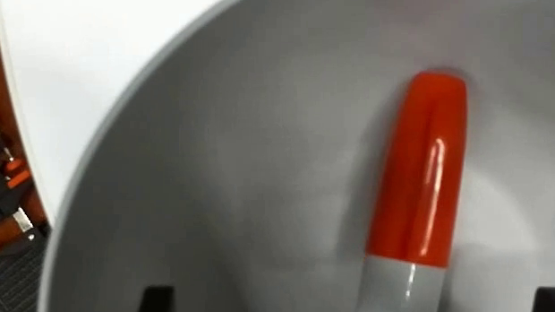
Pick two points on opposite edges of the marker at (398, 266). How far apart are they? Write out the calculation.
Real size ≈ 2.1 cm
Endpoints: (365, 260), (444, 276)
Size in pixels = √((444 - 365)² + (276 - 260)²) = 81 px
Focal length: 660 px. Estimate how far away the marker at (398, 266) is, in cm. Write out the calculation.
Depth = focal length · real size / size in pixels = 660 · 2.1 / 81 = 17.1 cm
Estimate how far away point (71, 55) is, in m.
0.195
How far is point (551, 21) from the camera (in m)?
0.144
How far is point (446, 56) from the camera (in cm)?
16.4
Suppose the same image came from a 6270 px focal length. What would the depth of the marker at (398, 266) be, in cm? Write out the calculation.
Depth = focal length · real size / size in pixels = 6270 · 2.1 / 81 = 162.6 cm
